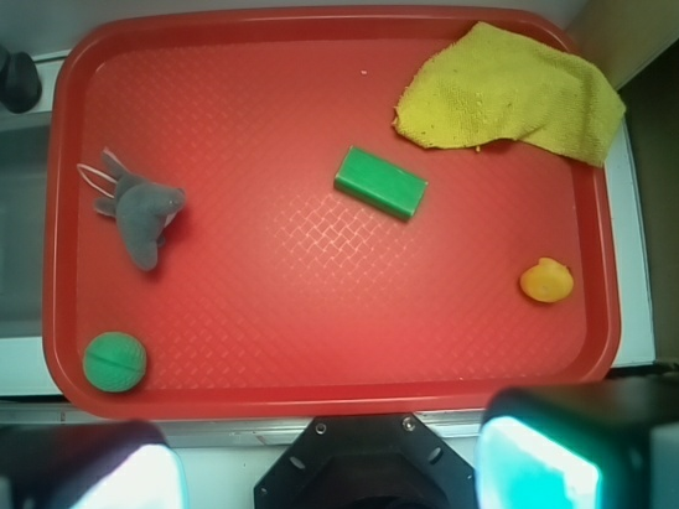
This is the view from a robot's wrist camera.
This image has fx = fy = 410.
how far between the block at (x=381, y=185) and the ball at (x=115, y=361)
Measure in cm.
approx. 22 cm
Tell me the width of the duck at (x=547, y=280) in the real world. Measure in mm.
approx. 33 mm
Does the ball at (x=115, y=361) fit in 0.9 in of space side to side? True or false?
false
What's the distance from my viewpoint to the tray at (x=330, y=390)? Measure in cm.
approx. 29 cm
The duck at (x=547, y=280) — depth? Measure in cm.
approx. 28 cm
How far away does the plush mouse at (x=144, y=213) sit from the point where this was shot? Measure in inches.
approx. 10 in
